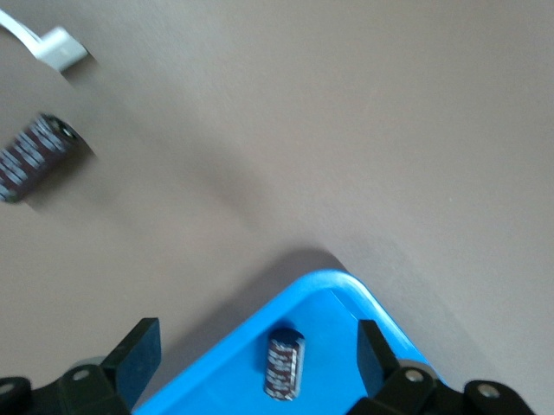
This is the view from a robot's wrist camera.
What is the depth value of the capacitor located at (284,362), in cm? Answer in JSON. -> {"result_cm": 25.0}
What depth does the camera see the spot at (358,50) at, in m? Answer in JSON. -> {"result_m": 0.247}
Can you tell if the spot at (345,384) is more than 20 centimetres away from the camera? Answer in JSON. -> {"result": true}
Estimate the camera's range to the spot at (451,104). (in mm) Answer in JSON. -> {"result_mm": 259}
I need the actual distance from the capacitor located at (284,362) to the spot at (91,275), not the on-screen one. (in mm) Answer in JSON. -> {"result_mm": 163}
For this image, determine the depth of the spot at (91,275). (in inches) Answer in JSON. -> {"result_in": 10.2}
